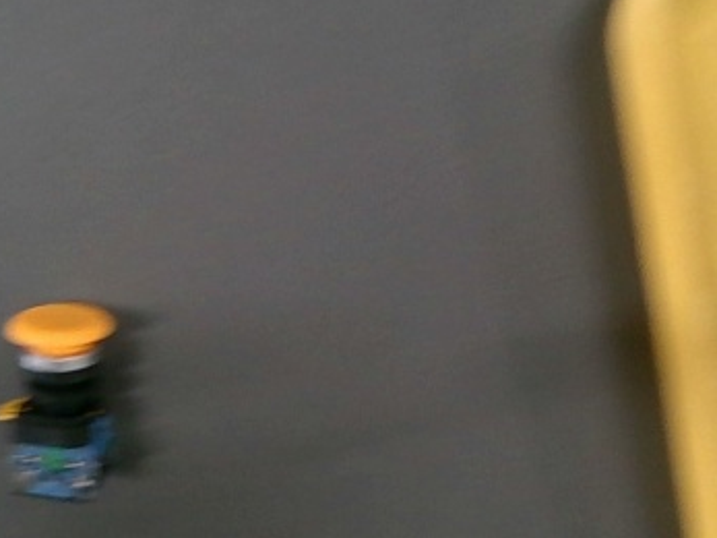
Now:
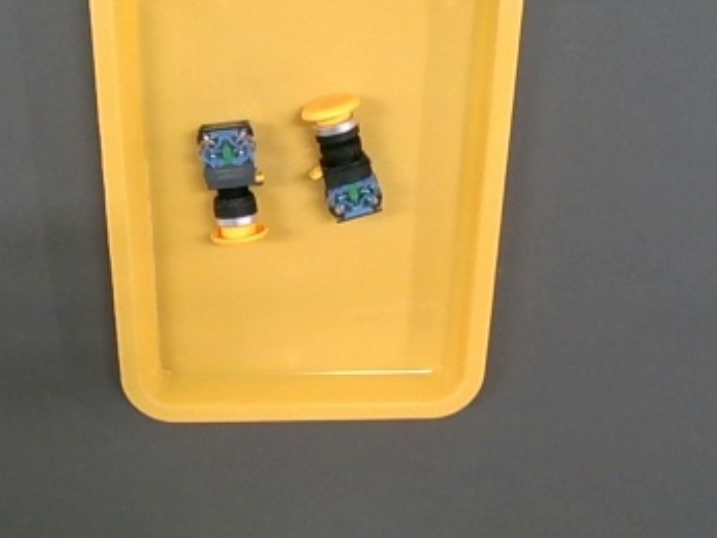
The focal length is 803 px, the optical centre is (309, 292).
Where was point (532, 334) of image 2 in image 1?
out of view
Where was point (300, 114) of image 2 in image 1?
out of view
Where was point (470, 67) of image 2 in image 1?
out of view
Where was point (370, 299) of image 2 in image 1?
out of view
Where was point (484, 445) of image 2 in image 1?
out of view
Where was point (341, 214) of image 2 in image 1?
out of view
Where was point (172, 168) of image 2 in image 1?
out of view
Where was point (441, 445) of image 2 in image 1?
out of view
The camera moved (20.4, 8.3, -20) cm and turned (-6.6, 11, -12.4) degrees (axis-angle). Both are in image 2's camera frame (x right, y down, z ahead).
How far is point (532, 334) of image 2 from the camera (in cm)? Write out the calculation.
Same point in image 1: out of view, so can't triangulate
Depth ≈ 61.1 cm
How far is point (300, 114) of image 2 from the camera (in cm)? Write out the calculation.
Same point in image 1: out of view, so can't triangulate
Depth ≈ 53.9 cm
